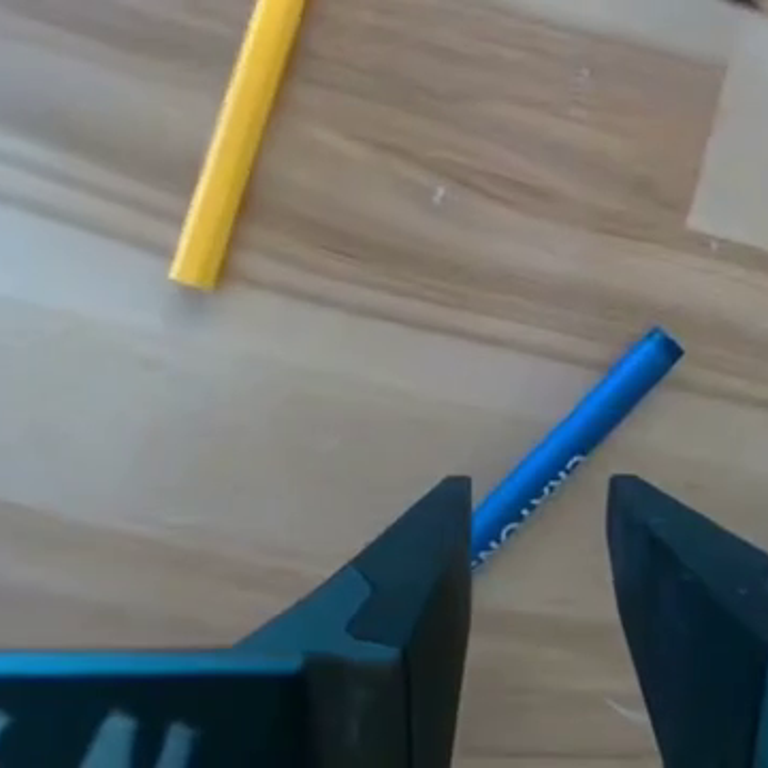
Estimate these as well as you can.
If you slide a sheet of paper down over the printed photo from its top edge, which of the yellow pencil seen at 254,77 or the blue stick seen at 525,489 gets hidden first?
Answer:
the yellow pencil
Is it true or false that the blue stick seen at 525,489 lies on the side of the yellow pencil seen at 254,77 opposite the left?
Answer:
true
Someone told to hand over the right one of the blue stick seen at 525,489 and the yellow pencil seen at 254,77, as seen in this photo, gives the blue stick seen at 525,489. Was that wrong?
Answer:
no
